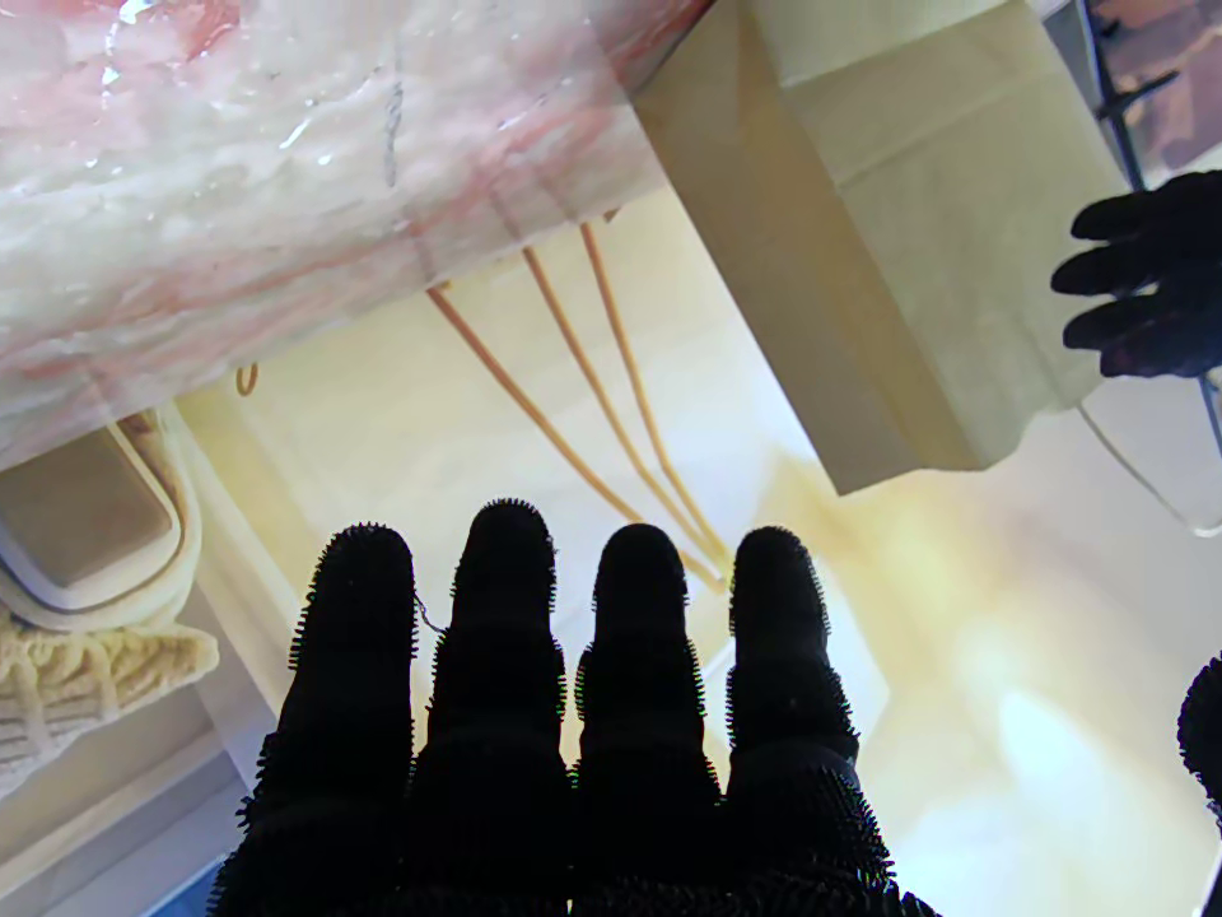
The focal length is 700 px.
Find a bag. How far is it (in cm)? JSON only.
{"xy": [920, 255], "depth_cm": 35.1}
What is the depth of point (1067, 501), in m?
0.962
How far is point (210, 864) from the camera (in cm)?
43.8
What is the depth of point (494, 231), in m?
0.513
